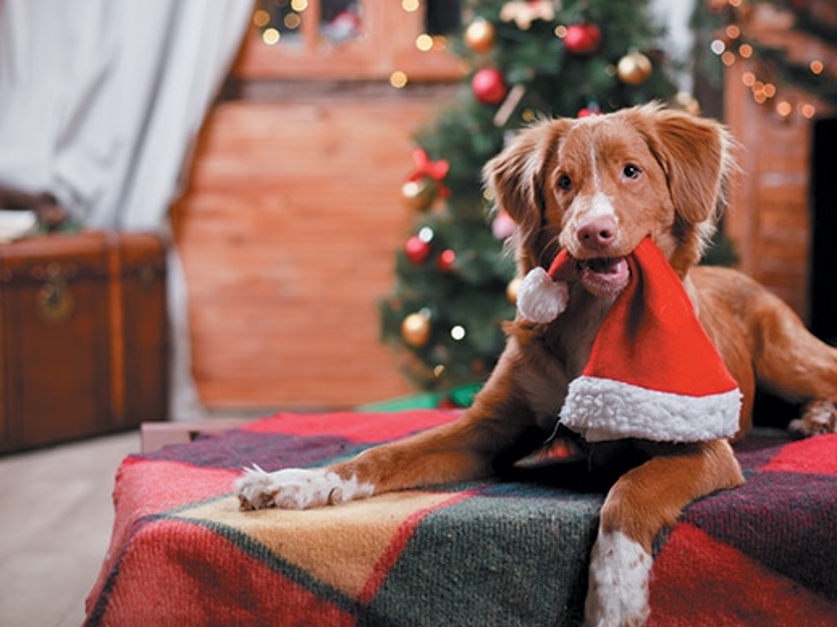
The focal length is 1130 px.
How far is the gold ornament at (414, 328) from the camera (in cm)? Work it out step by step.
Endpoints: (417, 311), (417, 347)
Real size: about 12.3 cm
Size in pixels = 347 - 311 = 36 px
Depth = focal length * real size / size in pixels = 1130 * 12.3 / 36 = 386.1 cm
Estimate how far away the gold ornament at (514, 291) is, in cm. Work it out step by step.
Endpoints: (517, 276), (510, 302)
Real size: about 8.5 cm
Size in pixels = sqrt((517 - 510)^2 + (302 - 276)^2) = 27 px
Depth = focal length * real size / size in pixels = 1130 * 8.5 / 27 = 355.7 cm
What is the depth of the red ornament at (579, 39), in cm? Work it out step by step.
Endpoints: (562, 38), (600, 38)
Real size: about 12.2 cm
Size in pixels = 600 - 562 = 38 px
Depth = focal length * real size / size in pixels = 1130 * 12.2 / 38 = 362.8 cm
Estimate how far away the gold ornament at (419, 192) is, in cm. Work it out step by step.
Endpoints: (401, 194), (437, 194)
Real size: about 12.5 cm
Size in pixels = 437 - 401 = 36 px
Depth = focal length * real size / size in pixels = 1130 * 12.5 / 36 = 392.4 cm
